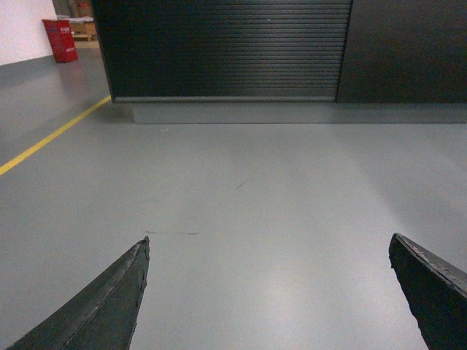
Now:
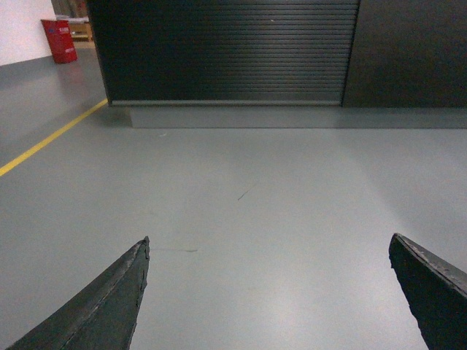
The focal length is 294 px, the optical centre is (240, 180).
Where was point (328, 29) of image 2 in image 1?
[323, 27]
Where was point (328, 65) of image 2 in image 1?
[323, 63]
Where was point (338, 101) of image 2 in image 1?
[332, 97]
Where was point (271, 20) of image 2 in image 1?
[268, 19]
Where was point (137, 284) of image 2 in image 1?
on the gripper
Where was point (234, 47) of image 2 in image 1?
[232, 45]
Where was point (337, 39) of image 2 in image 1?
[331, 37]
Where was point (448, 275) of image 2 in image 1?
on the gripper
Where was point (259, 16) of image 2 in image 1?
[256, 15]
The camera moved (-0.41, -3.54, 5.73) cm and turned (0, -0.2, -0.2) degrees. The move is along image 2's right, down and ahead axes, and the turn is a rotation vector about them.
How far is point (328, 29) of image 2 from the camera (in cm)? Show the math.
Same point in image 1: (323, 27)
Lens distortion: small
With the camera's turn undone = (323, 27) rotated by (0, 0.2, 0.2) degrees = (325, 27)
Shift in x = 325 - 328 = -3 px, too small to triangulate
Estimated depth: about 147.7 cm
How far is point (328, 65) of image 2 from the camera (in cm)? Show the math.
Same point in image 1: (323, 63)
Lens distortion: small
With the camera's turn undone = (323, 63) rotated by (0, 0.2, 0.2) degrees = (325, 63)
Shift in x = 325 - 328 = -3 px, too small to triangulate
Estimated depth: about 155.1 cm
